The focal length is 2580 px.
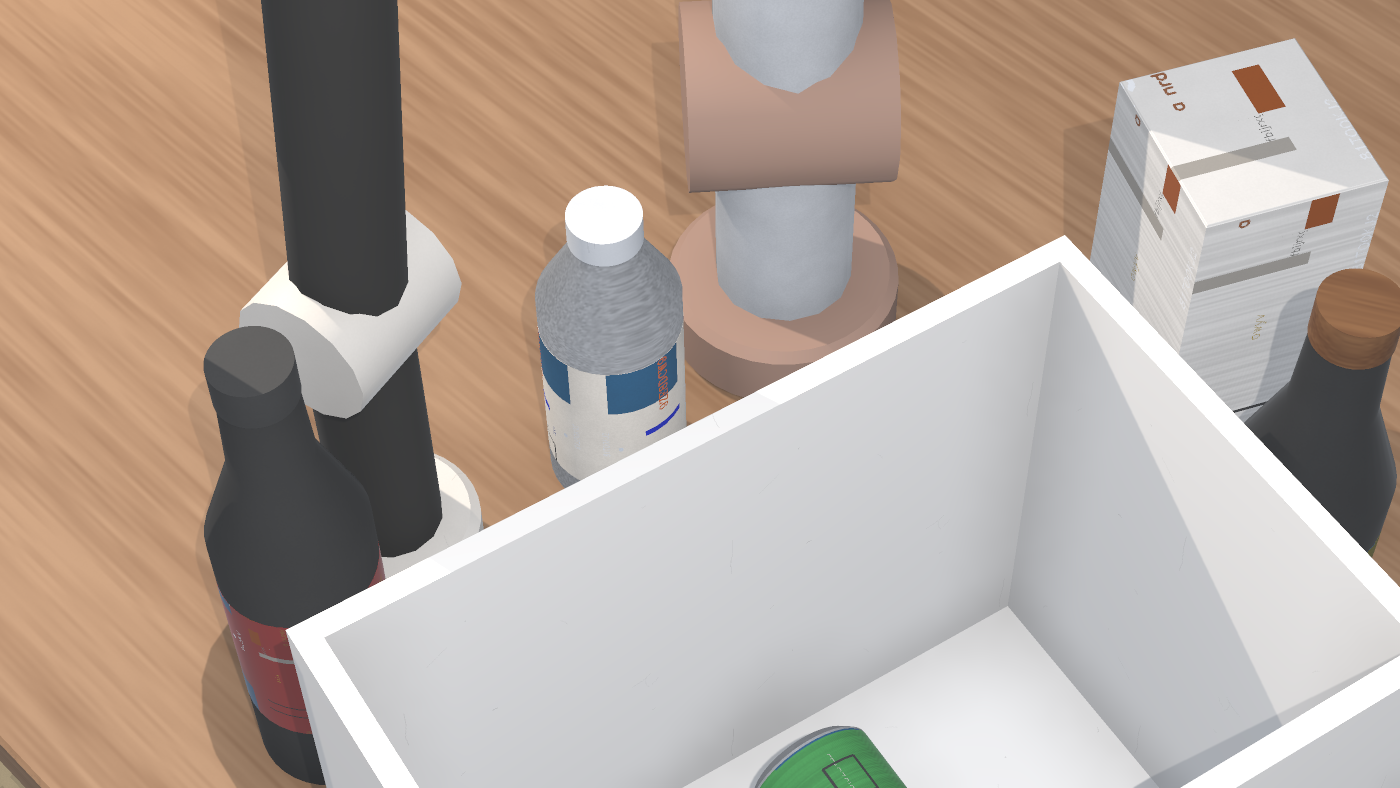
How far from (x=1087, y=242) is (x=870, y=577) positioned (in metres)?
0.275

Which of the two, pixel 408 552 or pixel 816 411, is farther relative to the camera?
pixel 408 552

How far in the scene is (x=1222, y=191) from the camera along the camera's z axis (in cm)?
92.1

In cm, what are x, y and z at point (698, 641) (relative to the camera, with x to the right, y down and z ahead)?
(-0.1, 8.9, 93.1)

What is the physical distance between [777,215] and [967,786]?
0.243 meters

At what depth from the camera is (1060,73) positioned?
124.5 centimetres

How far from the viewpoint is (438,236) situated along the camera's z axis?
1.186 meters

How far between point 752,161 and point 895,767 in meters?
0.245

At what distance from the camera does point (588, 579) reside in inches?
33.79

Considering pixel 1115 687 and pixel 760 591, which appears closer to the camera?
pixel 760 591

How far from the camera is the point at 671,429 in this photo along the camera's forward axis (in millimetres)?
1067

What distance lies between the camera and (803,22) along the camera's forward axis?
0.978m

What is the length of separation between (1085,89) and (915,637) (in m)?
0.336

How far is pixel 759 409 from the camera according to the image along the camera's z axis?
84.7 cm

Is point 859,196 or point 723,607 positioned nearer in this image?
point 723,607

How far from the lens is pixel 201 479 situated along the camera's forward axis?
1104 mm

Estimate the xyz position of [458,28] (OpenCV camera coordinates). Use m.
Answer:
(-0.119, -0.180, 1.269)
